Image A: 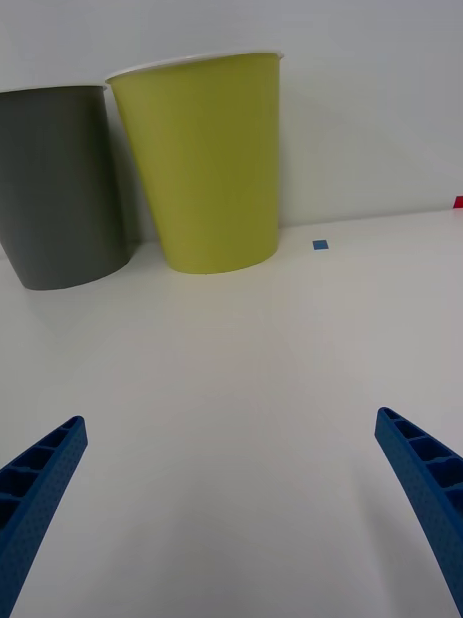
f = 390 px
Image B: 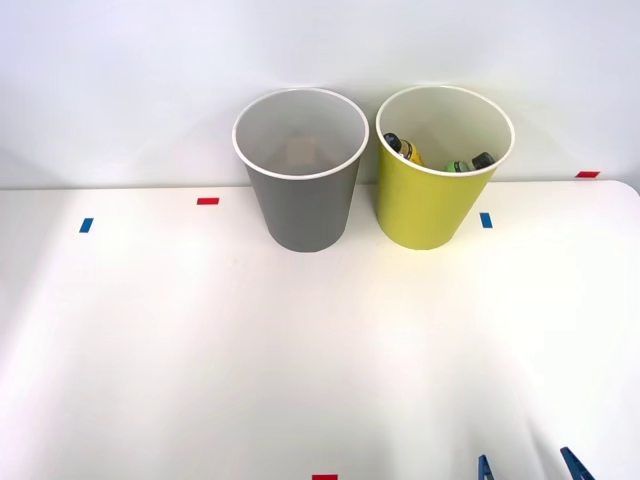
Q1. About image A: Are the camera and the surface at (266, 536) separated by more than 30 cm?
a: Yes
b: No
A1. b

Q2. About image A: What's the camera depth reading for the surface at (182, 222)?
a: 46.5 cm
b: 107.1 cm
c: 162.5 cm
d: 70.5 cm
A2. a

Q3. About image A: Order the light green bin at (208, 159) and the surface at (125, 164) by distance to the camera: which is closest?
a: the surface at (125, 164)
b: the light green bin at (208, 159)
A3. b

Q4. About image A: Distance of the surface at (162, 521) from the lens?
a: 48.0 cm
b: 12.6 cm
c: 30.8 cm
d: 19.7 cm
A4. d

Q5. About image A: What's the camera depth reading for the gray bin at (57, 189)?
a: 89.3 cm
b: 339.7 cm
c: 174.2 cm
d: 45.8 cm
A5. d

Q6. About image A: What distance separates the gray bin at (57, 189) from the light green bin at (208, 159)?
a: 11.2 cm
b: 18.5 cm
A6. b

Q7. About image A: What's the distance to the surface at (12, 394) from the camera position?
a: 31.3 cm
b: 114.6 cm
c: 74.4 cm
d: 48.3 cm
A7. a

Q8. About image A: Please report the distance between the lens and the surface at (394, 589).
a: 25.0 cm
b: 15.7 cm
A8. b

